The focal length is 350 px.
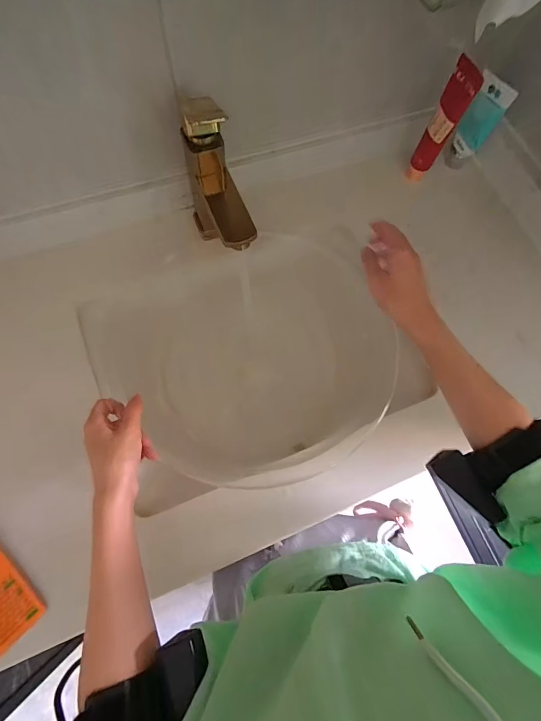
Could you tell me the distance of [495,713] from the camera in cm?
17.5

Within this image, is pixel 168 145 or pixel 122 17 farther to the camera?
pixel 168 145

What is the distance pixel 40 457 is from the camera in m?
0.428

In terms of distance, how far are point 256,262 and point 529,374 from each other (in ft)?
1.436

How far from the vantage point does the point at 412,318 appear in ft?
1.219

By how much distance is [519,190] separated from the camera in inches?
22.13

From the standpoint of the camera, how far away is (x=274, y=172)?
1.807 ft

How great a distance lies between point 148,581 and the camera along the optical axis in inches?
15.78

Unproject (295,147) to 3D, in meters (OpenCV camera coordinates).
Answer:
(0.037, -0.323, 0.531)

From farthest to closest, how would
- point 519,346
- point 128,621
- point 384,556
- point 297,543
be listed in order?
1. point 519,346
2. point 297,543
3. point 384,556
4. point 128,621

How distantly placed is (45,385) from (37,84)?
334 millimetres

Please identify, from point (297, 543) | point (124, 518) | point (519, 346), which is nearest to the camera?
point (124, 518)

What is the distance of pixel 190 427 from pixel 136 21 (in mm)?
443

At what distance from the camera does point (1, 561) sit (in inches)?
15.14

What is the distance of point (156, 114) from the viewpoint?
0.410 metres

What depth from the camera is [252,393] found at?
0.503 m

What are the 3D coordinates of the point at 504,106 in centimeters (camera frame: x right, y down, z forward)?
(32.8, -35.8, 49.4)

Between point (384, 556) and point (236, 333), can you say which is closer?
point (384, 556)

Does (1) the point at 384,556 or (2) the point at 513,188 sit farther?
(2) the point at 513,188

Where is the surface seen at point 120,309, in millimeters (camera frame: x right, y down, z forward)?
(-221, -75, 517)

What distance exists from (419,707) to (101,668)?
9.01 inches

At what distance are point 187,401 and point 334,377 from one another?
0.208m

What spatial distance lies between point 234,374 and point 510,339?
1.350ft
